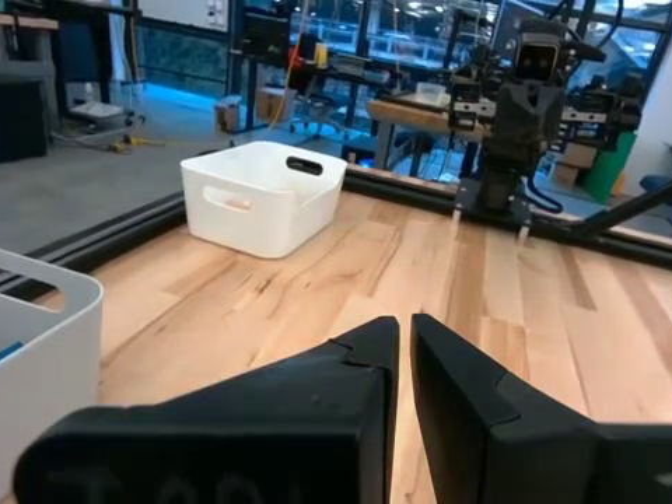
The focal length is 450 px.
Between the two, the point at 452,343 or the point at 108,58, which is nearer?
the point at 452,343

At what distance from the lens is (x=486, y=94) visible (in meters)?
0.537

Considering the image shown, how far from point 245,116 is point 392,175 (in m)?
3.894

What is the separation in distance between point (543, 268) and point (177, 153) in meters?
3.415

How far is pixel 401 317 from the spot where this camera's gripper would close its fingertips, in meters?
0.332

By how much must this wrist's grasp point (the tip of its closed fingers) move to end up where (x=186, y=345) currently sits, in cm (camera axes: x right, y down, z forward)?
(-13.0, 5.1, 24.4)

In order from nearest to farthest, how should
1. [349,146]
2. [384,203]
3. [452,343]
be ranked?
[452,343]
[384,203]
[349,146]

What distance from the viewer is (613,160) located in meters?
3.556

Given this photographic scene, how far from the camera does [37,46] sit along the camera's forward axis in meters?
3.207

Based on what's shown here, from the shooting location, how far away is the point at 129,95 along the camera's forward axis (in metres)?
4.316

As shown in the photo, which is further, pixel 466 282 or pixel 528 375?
pixel 466 282

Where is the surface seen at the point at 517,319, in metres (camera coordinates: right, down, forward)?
(0.188, 0.070, 0.460)

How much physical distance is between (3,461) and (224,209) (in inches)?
12.12

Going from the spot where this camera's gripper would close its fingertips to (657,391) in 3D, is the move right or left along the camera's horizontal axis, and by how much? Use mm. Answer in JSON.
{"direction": "right", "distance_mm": 266}

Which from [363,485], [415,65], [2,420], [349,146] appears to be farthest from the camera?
[415,65]

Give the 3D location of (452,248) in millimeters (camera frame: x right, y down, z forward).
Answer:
(159, -5, 611)

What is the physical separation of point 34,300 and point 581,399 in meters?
0.452

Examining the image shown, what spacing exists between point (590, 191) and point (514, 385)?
4251 mm

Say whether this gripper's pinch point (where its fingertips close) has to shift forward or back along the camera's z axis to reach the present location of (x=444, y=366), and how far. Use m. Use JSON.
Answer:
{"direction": "back", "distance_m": 0.033}

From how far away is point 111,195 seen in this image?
266.8cm

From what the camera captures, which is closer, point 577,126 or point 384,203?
point 577,126

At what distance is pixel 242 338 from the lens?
1.217 feet

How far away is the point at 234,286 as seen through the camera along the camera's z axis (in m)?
0.440

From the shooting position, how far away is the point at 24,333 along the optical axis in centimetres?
29.2

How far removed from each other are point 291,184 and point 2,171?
9.262ft

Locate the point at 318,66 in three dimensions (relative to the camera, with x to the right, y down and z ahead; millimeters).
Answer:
(-140, -1536, 3779)

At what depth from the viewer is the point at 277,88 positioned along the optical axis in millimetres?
4263
